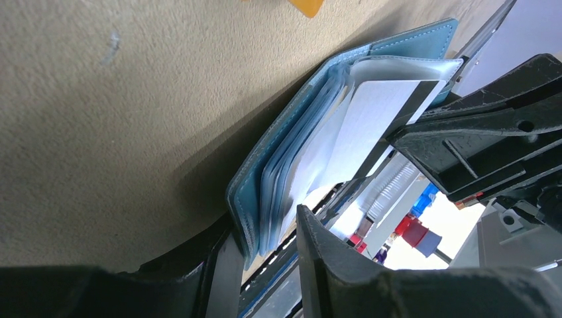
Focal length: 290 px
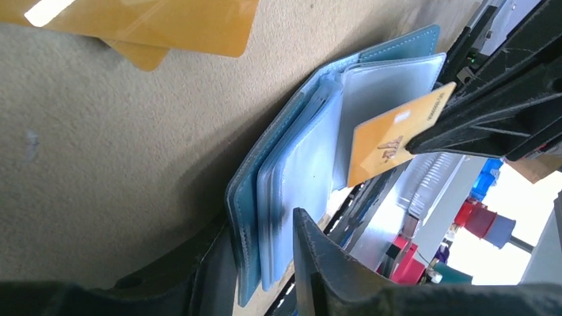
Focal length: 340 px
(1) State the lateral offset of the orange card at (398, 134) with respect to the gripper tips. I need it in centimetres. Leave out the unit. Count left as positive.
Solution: -7.2
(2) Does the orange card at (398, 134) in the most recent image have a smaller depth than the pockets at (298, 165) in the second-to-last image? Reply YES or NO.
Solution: NO
